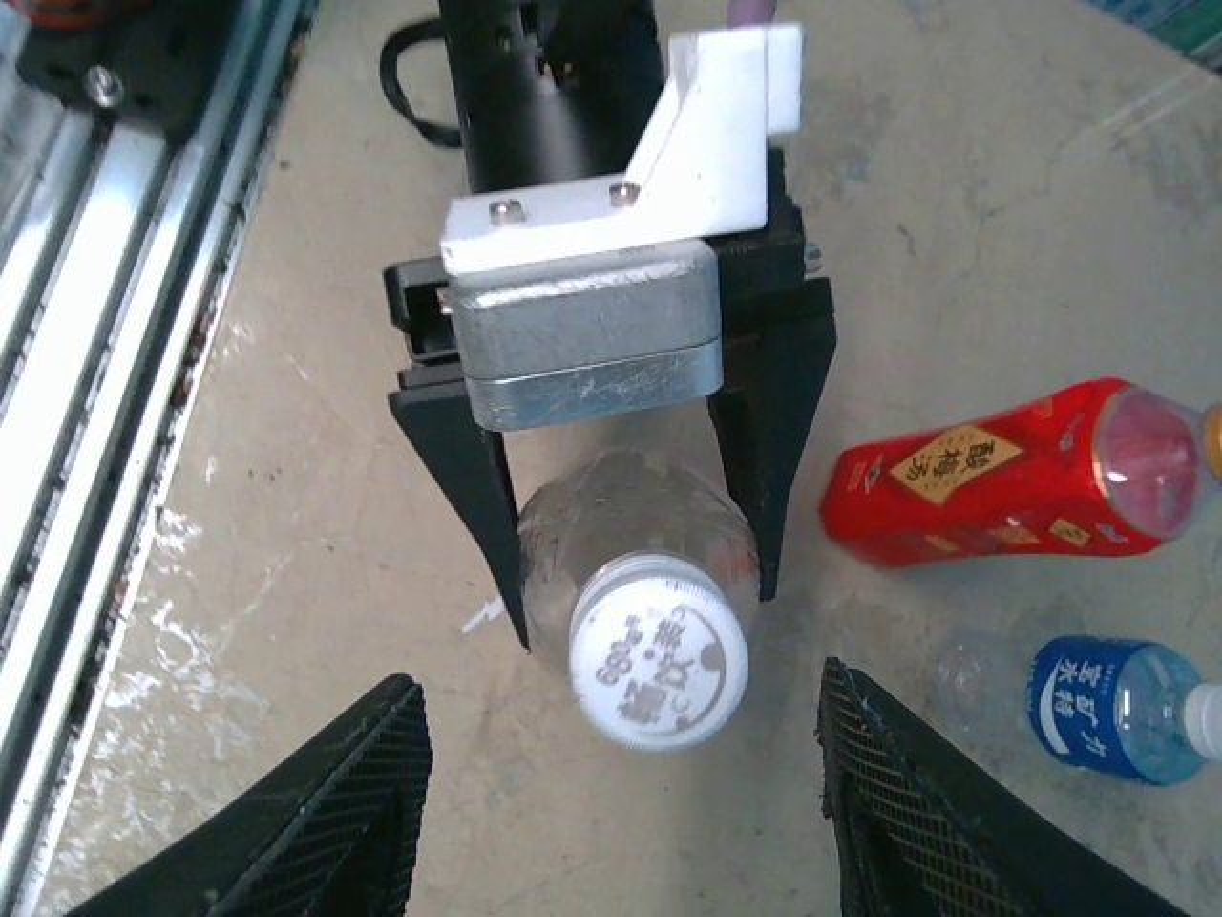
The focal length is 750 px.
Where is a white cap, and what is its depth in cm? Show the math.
Position in the image: (655, 639)
Edge pixels: (658, 554), (658, 749)
Size in the image = 749 − 554 = 195 px
Real size ≈ 3.2 cm
Distance = focal length × real size / size in the image = 750 × 3.2 / 195 = 12.3 cm
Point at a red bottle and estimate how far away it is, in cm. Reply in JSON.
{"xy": [1100, 469], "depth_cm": 26.7}
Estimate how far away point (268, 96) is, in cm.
37.0
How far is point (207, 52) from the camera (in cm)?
35.1
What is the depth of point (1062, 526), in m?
0.296
